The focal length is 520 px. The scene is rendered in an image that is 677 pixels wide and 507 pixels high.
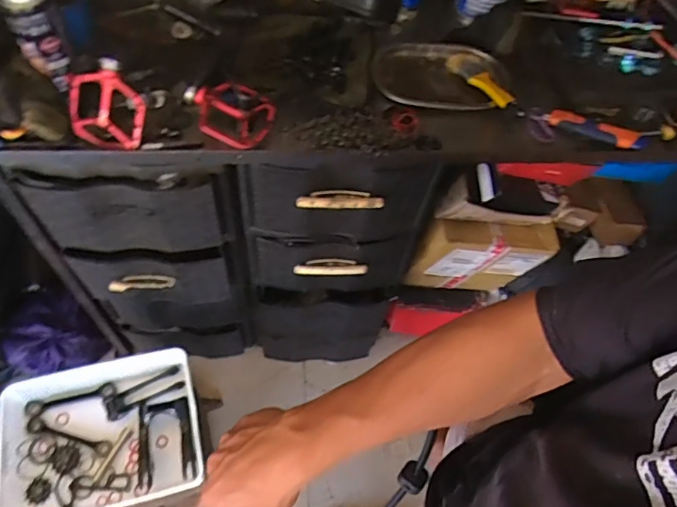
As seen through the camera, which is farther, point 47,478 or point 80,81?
point 47,478

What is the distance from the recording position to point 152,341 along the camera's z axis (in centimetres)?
134.3

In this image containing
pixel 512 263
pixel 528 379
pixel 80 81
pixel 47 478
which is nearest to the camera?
pixel 528 379

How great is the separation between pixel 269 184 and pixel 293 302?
0.39 m

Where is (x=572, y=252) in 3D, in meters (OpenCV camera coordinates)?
(0.551, -0.003, 1.260)

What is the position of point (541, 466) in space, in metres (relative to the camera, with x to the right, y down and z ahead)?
(0.156, 0.164, 0.410)

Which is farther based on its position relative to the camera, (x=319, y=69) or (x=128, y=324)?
(x=128, y=324)

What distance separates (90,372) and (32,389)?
10.5cm

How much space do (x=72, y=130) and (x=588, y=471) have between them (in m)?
0.74

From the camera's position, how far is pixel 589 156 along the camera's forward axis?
0.82 metres

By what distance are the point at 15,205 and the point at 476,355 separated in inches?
31.01

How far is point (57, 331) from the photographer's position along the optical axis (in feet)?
4.39

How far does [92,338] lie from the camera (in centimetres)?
137.2

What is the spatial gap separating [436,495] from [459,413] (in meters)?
0.18

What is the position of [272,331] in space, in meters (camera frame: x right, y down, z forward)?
(-0.164, 0.192, 1.292)

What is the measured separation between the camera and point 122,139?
0.73 metres

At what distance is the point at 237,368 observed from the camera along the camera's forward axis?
4.759 feet

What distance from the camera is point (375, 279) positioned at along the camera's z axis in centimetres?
115.0

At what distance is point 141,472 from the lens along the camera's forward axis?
0.92m

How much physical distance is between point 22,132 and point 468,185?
2.485 ft

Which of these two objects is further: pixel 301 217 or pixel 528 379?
pixel 301 217

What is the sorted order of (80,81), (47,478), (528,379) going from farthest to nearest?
(47,478)
(80,81)
(528,379)

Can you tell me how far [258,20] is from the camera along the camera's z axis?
2.934 ft
